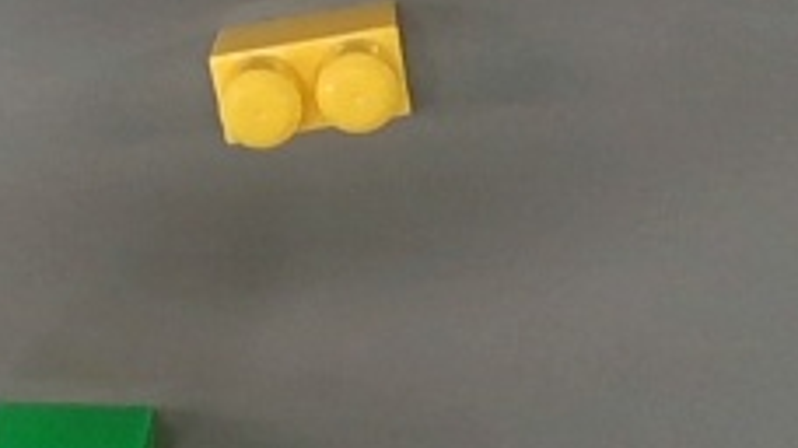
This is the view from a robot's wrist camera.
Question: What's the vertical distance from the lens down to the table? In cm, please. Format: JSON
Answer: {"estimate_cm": 46.1}

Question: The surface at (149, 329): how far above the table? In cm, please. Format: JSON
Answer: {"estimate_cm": 0.0}

